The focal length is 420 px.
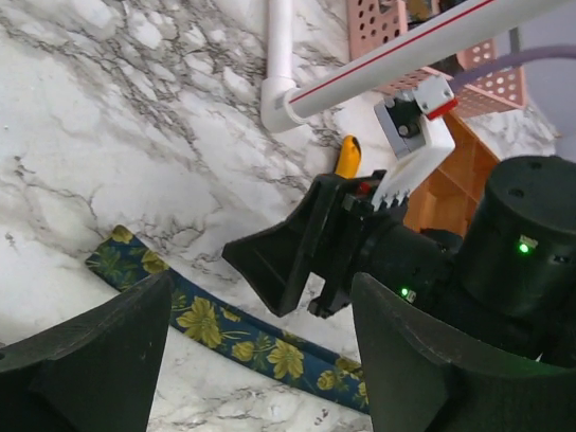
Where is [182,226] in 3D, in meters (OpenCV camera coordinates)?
(-0.088, 0.008, 0.345)

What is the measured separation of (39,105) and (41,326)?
15.3cm

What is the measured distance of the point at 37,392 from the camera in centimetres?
6.6

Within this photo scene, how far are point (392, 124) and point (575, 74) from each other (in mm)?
696

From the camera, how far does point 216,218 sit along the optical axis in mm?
366

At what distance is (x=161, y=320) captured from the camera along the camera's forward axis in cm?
13.5

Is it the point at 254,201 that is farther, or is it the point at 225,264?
the point at 254,201

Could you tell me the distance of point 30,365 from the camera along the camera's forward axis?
2.63 inches

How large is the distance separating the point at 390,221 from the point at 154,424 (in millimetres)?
237

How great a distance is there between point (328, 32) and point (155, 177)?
0.274 m

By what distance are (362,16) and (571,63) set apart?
48.0cm

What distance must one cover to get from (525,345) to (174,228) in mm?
258

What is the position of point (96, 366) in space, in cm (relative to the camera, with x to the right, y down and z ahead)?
(-4.1, 3.3, 8.7)

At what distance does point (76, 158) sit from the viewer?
299 millimetres

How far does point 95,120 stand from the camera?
310 mm

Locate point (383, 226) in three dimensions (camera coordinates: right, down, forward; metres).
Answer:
(0.061, 0.007, 0.268)

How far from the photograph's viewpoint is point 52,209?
285 mm

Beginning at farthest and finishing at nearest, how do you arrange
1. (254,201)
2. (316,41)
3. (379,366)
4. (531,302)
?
(316,41)
(254,201)
(531,302)
(379,366)

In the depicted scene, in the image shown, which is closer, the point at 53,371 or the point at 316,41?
the point at 53,371

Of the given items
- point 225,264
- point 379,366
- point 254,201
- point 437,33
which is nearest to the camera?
point 379,366

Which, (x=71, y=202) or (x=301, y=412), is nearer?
(x=71, y=202)

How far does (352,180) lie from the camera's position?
0.837 feet

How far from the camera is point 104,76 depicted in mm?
316
